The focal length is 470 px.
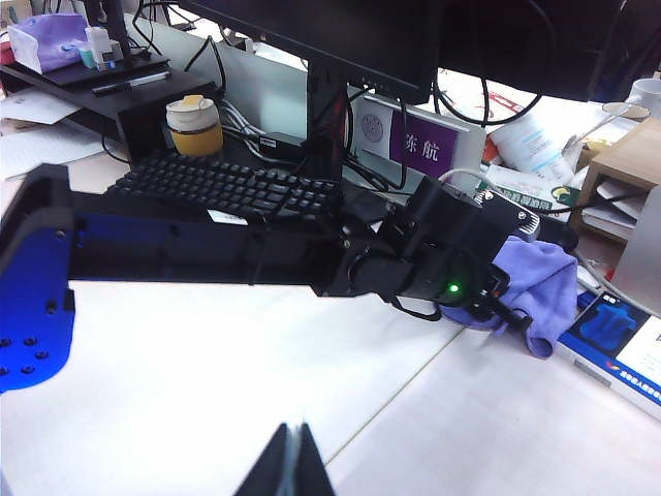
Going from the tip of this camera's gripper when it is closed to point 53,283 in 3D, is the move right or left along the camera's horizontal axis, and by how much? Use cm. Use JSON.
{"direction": "left", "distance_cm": 15.1}

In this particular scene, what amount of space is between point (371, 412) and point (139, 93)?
683 millimetres

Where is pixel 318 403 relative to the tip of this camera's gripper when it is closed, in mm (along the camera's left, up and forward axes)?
(9, -121, 377)

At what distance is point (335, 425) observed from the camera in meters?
0.45

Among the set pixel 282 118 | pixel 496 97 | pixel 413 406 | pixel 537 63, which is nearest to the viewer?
pixel 413 406

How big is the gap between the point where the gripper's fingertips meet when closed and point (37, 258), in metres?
0.22

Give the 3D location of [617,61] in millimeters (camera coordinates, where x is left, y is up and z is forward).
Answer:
(-914, 602, 1534)

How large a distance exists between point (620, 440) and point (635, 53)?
1.47m

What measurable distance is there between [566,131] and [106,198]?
2.180ft

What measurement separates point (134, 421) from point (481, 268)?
14.66 inches

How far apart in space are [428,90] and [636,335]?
0.34m

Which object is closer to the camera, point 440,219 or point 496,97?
point 440,219

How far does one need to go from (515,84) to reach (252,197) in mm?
402

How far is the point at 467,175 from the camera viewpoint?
64.9 centimetres

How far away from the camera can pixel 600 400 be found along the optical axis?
47.3 cm

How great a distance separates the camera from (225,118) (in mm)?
961

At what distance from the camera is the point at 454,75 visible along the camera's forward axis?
815 mm

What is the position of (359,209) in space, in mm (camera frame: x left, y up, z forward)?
(-37, 59, 739)

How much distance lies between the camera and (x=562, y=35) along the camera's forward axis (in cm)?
56.9

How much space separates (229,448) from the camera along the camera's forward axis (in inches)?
17.12

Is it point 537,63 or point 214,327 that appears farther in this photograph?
point 537,63

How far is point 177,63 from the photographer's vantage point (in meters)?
1.06

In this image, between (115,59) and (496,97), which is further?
(115,59)

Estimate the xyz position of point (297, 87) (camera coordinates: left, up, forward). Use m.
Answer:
(0.069, 0.286, 0.845)

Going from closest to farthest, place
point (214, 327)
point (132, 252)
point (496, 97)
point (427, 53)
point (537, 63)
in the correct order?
1. point (132, 252)
2. point (427, 53)
3. point (214, 327)
4. point (537, 63)
5. point (496, 97)

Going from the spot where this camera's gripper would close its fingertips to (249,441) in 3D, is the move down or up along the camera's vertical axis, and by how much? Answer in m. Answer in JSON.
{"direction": "down", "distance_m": 0.145}

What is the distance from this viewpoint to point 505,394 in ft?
1.58
